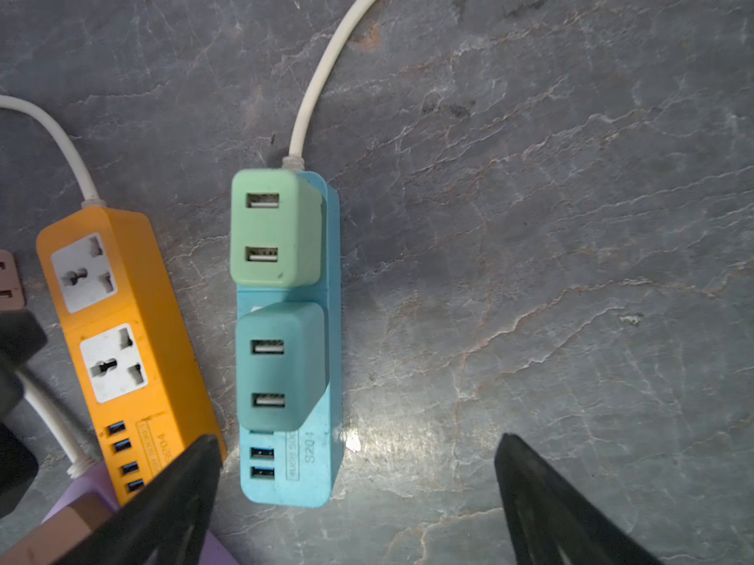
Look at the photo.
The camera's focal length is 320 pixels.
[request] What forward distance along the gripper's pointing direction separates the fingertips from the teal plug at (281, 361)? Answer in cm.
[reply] 2.6 centimetres
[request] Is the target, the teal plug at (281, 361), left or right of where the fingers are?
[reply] Left
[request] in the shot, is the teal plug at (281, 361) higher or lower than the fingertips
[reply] Higher
